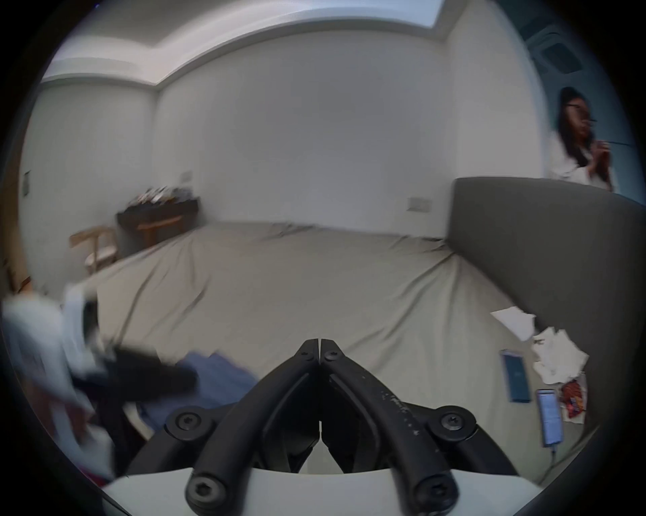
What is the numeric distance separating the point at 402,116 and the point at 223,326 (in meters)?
1.59

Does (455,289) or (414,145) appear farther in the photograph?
(414,145)

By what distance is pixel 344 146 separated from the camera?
122.0 cm

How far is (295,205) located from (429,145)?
1.12m

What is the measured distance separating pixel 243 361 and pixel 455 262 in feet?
3.45

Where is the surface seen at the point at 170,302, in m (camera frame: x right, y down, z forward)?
(-0.488, 0.140, 0.473)

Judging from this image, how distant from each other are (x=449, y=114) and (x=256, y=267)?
5.473 ft

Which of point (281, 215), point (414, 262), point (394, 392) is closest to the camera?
point (394, 392)

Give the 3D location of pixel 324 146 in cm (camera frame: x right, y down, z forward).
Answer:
(0.7, -82.4, 124.6)

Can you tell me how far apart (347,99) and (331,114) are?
177 millimetres

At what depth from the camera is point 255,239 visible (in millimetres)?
1111

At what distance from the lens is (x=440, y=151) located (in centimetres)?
108.2

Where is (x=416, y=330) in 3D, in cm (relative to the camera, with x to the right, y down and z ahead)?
(24.2, 18.6, 43.5)

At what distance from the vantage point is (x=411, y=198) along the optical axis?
1254mm

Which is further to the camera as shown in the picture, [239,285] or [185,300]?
[239,285]

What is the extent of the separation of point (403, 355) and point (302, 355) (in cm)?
37.0

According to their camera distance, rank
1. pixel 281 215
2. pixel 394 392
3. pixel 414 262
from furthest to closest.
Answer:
1. pixel 281 215
2. pixel 414 262
3. pixel 394 392

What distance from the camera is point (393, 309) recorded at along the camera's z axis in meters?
0.52

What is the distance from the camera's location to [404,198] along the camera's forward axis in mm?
1269

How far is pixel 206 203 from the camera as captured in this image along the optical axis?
1601 millimetres

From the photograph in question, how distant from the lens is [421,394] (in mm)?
266

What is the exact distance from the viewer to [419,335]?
416 mm

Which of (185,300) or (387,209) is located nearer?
(185,300)
